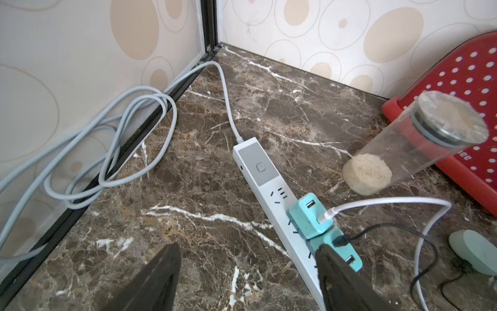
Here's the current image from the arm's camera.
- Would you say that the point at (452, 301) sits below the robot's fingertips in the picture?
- yes
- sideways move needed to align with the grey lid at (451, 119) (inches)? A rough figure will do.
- right 8 in
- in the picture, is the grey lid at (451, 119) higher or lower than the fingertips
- higher
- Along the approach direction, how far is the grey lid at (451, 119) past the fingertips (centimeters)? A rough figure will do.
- 11 cm
